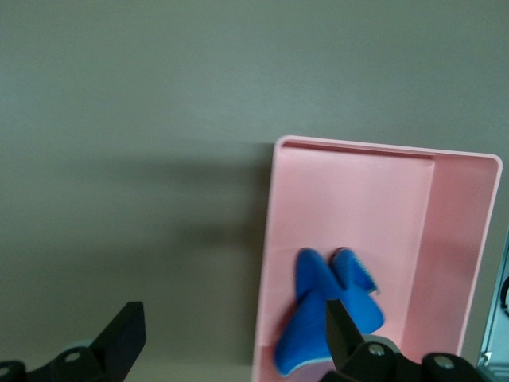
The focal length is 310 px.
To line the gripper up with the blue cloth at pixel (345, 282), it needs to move 0.120 metres to the right.
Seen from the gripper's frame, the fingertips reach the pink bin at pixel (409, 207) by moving 0.228 metres to the right, 0.008 metres up and 0.267 metres forward.
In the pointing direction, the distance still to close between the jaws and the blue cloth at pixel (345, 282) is 0.199 metres.
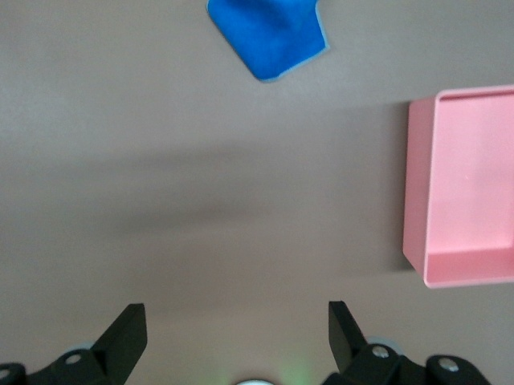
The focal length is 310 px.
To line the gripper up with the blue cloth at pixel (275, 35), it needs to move 0.041 metres to the right.
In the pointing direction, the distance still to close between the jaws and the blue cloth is 0.354 metres.
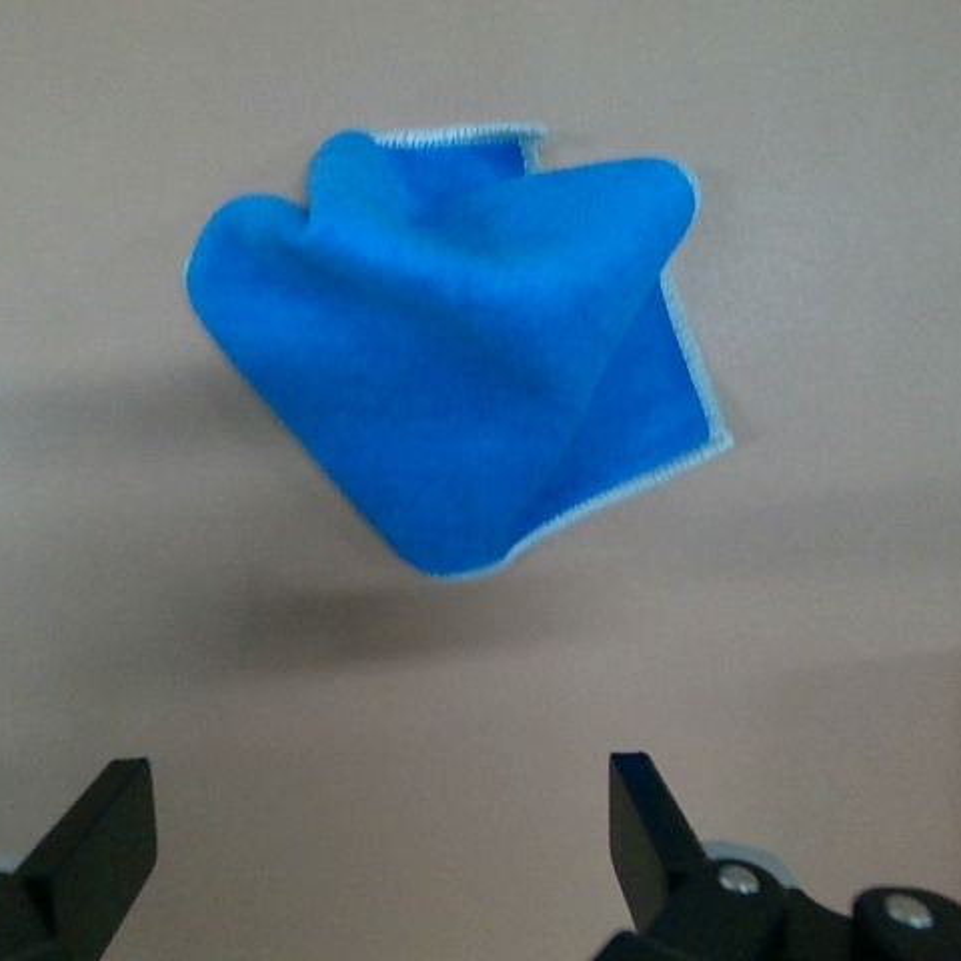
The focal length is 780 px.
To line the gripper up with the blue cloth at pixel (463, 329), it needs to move 0.020 metres to the right.
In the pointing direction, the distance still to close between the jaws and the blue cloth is 0.076 metres.
